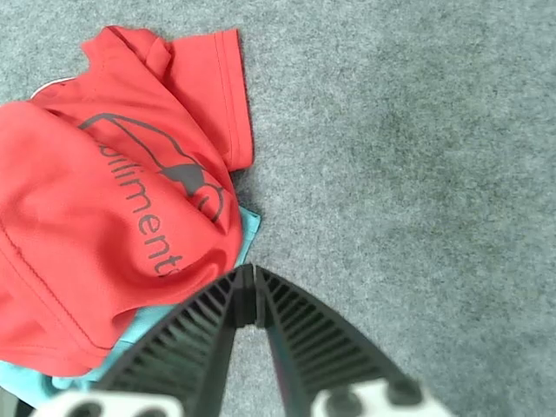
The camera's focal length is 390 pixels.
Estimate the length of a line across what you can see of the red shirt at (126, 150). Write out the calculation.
Real size ≈ 17.8 cm
Endpoints: (126, 29), (126, 327)
Size in pixels = 327 − 29 = 298 px
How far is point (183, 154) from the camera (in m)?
0.224
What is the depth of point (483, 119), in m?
0.251
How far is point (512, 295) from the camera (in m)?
0.258
